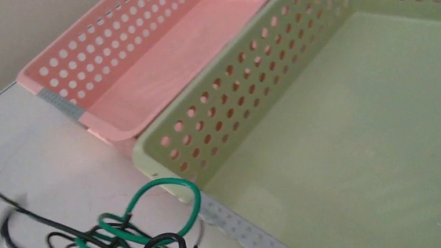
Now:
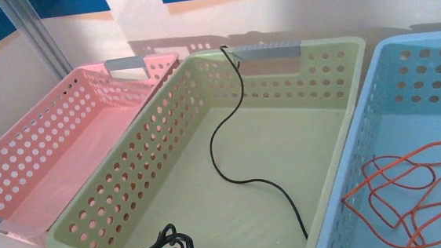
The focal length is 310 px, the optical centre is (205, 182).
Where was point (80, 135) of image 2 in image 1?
[175, 25]
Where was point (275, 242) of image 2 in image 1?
[434, 223]
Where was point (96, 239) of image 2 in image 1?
[188, 160]
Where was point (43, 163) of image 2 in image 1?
[130, 53]
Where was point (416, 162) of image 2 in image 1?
out of view
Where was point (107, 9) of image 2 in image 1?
out of view
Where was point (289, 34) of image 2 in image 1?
out of view
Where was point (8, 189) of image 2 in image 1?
[90, 76]
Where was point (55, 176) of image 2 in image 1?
[141, 71]
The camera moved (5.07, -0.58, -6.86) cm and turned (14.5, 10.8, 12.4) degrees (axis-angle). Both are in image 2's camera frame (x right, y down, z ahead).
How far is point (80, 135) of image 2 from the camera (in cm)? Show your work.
Match in image 1: (175, 25)
Lens distortion: small
Corrected for the turn = (175, 25) rotated by (-14.5, -10.8, -12.4) degrees = (96, 125)
Parallax in x = 96 - 80 = 16 px
Pixels from centre = 96 - 205 = -109 px
Depth = (focal length · move right - pixels from centre · move ahead) / parallax = (310 · 5.07 - (-109) · (-6.86)) / 16 = (1571.7 - 747.74) / 16 = 823.96 / 16 = 51.5 cm
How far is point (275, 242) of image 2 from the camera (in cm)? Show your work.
Match in image 1: (434, 223)
Lens distortion: small
Corrected for the turn = (434, 223) rotated by (-14.5, -10.8, -12.4) degrees = (373, 255)
Parallax in x = 373 - 275 = 98 px
Pixels from centre = 373 - 205 = 168 px
Depth = (focal length · move right - pixels from centre · move ahead) / parallax = (310 · 5.07 - 168 · (-6.86)) / 98 = (1571.7 - (-1152.48)) / 98 = 2724.18 / 98 = 27.8 cm
